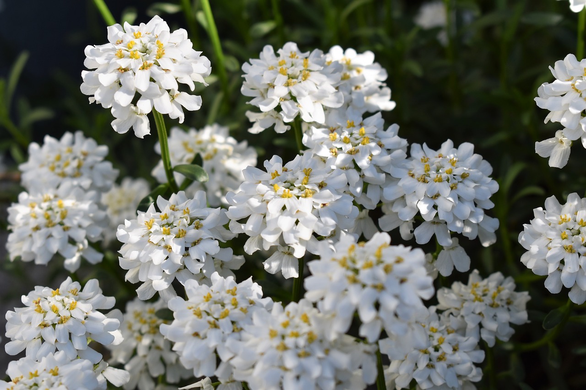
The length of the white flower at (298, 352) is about 4.0 cm.
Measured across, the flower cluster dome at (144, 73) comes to 3.9 cm.
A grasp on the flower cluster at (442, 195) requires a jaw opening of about 3.7 cm.
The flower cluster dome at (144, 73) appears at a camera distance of 27.2 cm.
